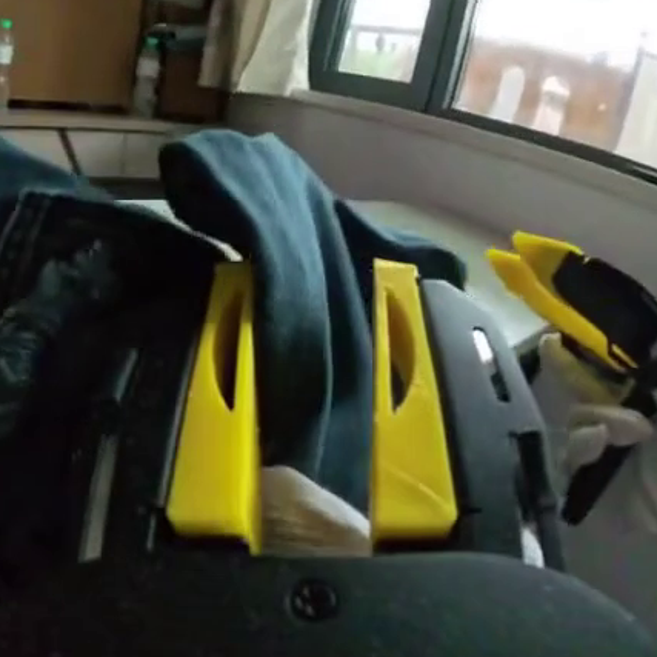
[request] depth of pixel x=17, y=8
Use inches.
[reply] 39.6
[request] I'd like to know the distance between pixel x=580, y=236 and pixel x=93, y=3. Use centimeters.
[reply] 183.3
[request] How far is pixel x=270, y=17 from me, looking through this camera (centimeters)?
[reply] 121.5
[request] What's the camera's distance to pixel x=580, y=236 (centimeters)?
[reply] 92.1
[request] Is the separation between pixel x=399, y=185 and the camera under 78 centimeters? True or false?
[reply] false
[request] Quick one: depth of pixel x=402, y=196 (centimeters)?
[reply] 126.8
